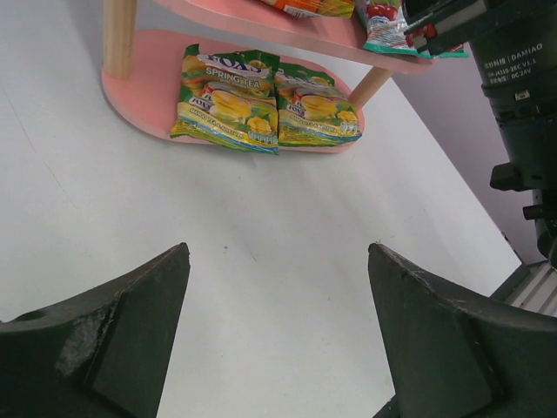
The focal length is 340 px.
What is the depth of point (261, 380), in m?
0.35
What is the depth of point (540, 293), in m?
0.62
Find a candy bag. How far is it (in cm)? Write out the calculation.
Position in the image: (227, 106)
Edges: (180, 93), (275, 103)
Apparent size = sqrt((275 - 180)^2 + (103 - 93)^2) = 96 px
True size: about 12.0 cm
Distance from the camera = focal length * true size / apparent size = 340 * 12.0 / 96 = 42.5 cm
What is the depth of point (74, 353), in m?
0.07
